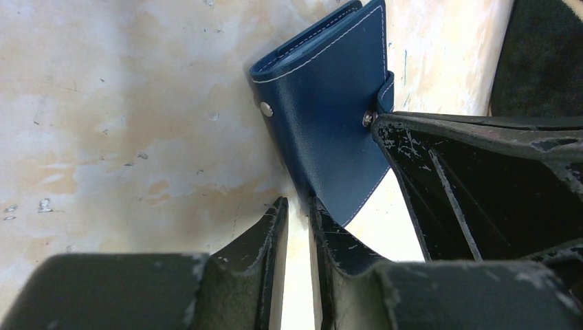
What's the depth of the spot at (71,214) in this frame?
87 millimeters
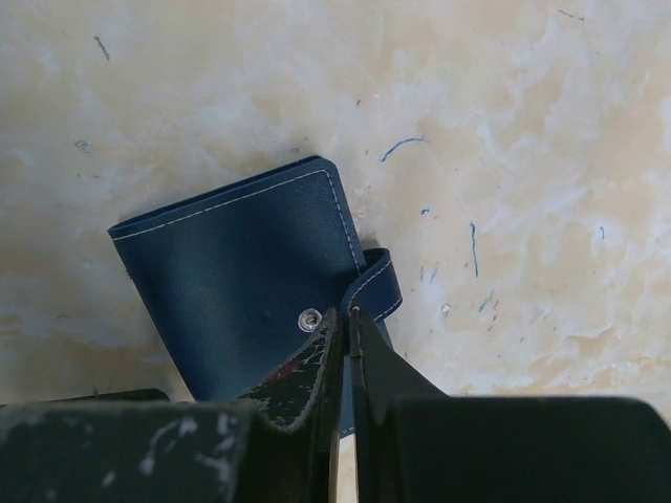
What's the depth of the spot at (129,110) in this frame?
150 millimeters
